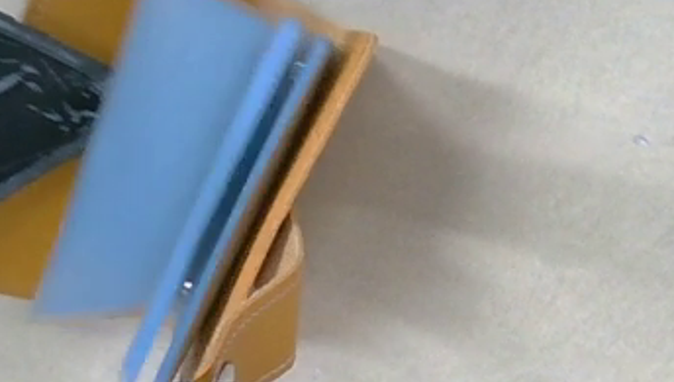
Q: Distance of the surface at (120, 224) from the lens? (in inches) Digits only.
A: 7.6
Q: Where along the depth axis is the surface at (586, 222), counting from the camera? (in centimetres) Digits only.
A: 23.3
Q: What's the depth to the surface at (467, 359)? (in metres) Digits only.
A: 0.240
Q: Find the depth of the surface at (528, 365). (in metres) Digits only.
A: 0.236
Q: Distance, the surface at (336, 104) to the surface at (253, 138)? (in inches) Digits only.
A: 0.8
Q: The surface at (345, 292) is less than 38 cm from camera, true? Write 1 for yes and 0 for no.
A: 1
